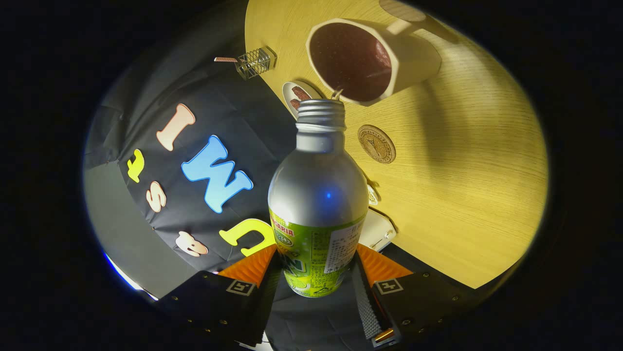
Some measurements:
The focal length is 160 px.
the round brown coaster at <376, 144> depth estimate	319 millimetres
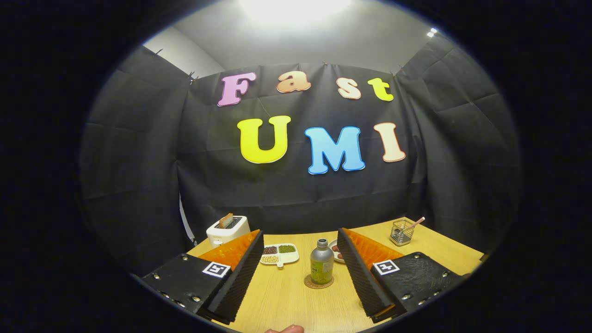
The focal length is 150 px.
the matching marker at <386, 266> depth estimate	61 millimetres
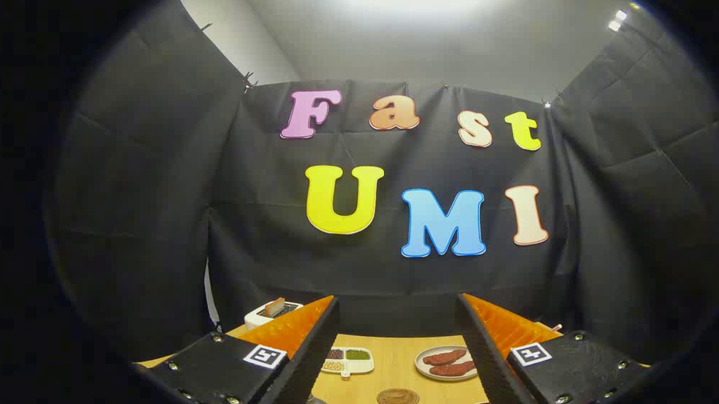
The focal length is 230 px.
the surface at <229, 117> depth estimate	1022 millimetres
